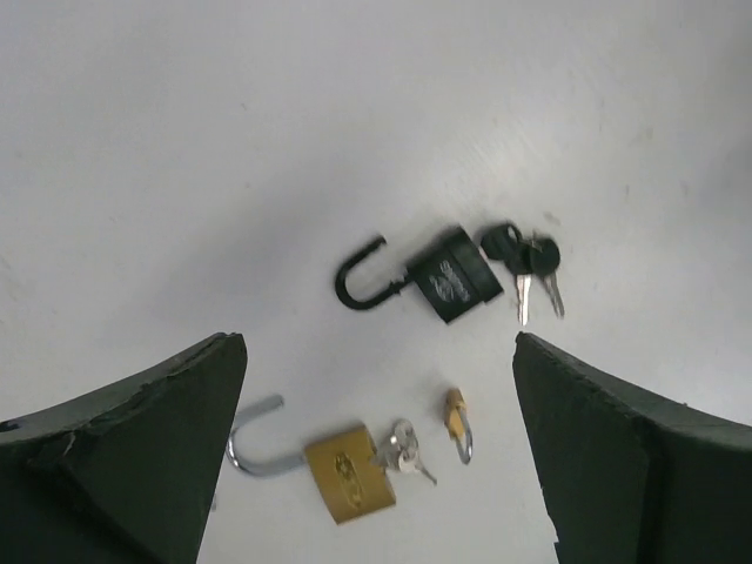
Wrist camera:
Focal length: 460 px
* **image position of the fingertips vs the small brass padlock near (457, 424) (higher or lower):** higher
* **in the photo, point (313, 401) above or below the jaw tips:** below
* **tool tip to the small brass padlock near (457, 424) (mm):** 211
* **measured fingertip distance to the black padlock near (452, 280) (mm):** 173
